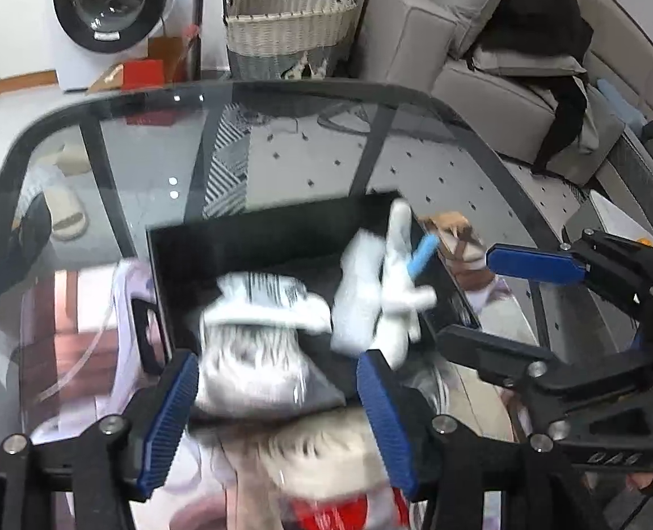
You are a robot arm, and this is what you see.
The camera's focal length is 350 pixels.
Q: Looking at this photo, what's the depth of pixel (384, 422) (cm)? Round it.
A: about 9 cm
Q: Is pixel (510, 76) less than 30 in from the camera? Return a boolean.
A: false
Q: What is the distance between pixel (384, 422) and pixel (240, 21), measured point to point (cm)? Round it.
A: about 103 cm
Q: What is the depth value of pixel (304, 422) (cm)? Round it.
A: about 20 cm
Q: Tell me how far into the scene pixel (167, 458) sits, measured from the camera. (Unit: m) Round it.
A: about 0.07 m
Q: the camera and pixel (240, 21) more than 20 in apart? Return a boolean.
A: true
